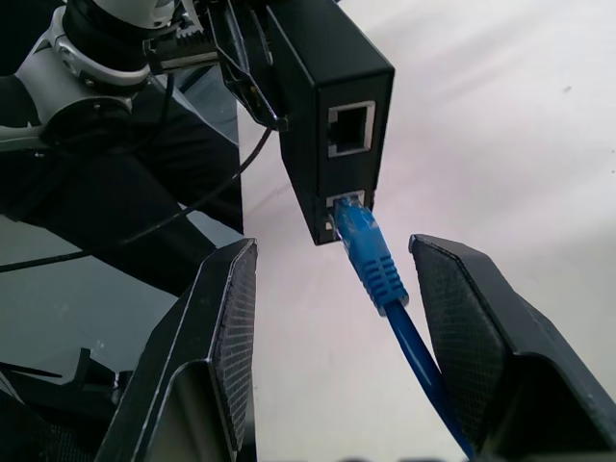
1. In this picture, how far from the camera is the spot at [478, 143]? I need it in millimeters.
Roughly 236 millimetres
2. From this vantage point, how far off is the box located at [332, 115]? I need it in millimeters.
Roughly 86 millimetres
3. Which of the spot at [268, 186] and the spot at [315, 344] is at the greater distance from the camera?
The spot at [268, 186]
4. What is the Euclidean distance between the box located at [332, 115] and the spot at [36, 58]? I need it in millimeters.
Roughly 252 millimetres
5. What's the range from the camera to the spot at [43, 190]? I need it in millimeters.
Roughly 503 millimetres
